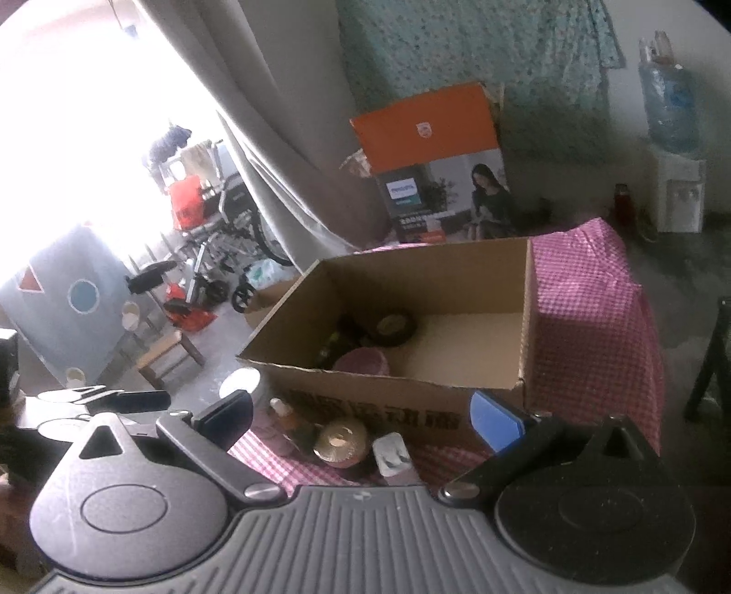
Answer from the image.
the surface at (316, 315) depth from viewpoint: 49.0 centimeters
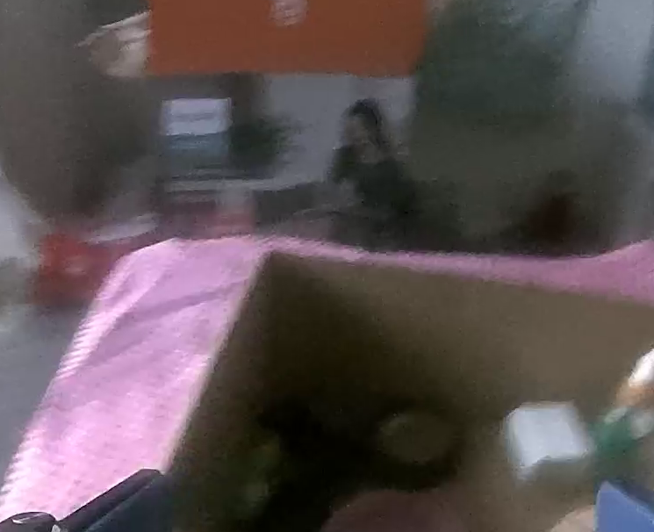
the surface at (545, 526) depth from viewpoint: 34.7 centimeters
